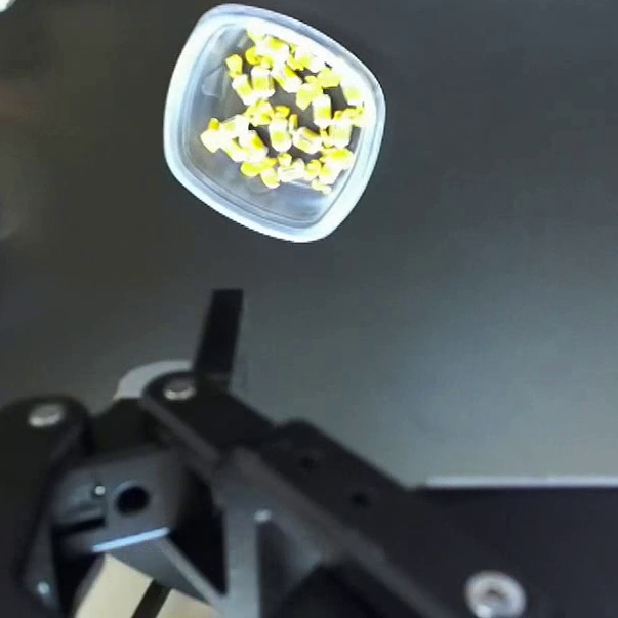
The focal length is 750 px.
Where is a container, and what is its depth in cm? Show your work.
Pixel: (198, 157)
Edges: (171, 76), (372, 171)
Size in pixels = sqrt((372 - 171)**2 + (171 - 76)**2) = 222 px
Real size ~ 18.3 cm
Depth = focal length * real size / size in pixels = 750 * 18.3 / 222 = 61.8 cm
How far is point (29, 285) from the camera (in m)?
0.868
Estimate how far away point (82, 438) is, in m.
0.107
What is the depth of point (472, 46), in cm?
57.2
